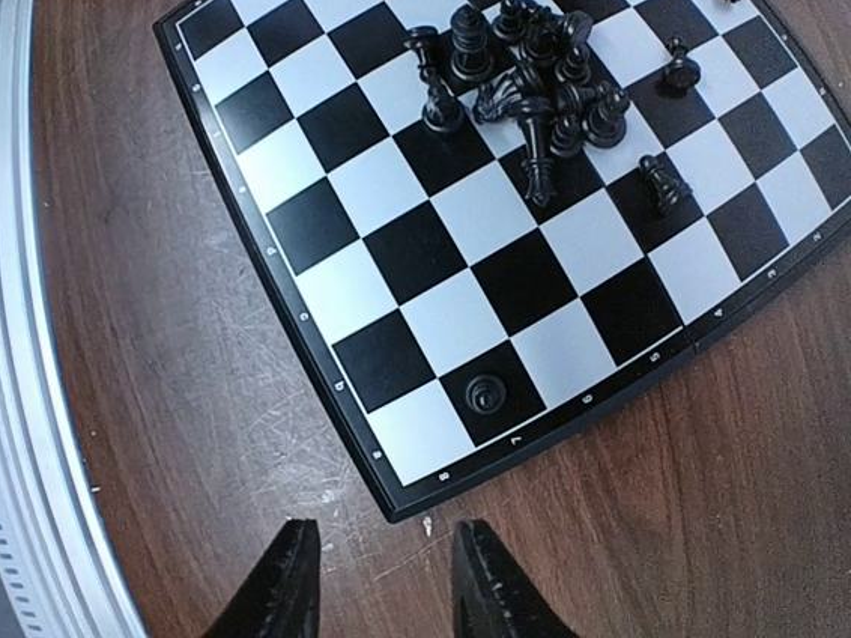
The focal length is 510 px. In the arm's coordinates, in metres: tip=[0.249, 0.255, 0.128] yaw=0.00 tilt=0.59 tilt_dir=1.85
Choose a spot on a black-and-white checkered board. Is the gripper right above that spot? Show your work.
Black-and-white checkered board: pixel (418, 277)
Spot straight below the gripper: (433, 449)
Error right in the image ≈ -0.004 m
Error up in the image ≈ 0.068 m
Image right, in the arm's axes = (cos(yaw), sin(yaw)) = (cos(0.00), sin(0.00)) = (1.000, 0.000)
Image up, in the arm's axes = (-sin(yaw), cos(yaw)) = (0.000, 1.000)
Move = error right × image right + error up × image up = -0.004 × (1.000, 0.000) + 0.068 × (0.000, 1.000) = (-0.004, 0.068) m
Goal = tip + move = (0.249, 0.255) + (-0.004, 0.068) = (0.245, 0.323) m
Length of the move = √((-0.004)² + 0.068²) = 0.068 m
Lined up (within 0.02 m)? 0.068 ≥ 0.02, so no
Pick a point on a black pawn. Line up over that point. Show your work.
Black pawn: pixel (672, 190)
Spot straight below the gripper: (433, 449)
Error right in the image ≈ 0.097 m
Error up in the image ≈ 0.095 m
Image right, in the arm's axes = (cos(yaw), sin(yaw)) = (cos(0.00), sin(0.00)) = (1.000, 0.000)
Image up, in the arm's axes = (-sin(yaw), cos(yaw)) = (0.000, 1.000)
Move = error right × image right + error up × image up = 0.097 × (1.000, 0.000) + 0.095 × (0.000, 1.000) = (0.097, 0.095) m
Goal = tip + move = (0.249, 0.255) + (0.097, 0.095) = (0.346, 0.350) m
Length of the move = √(0.097² + 0.095²) = 0.136 m
Already lined up (within 0.02 m)? 0.136 ≥ 0.02, so no
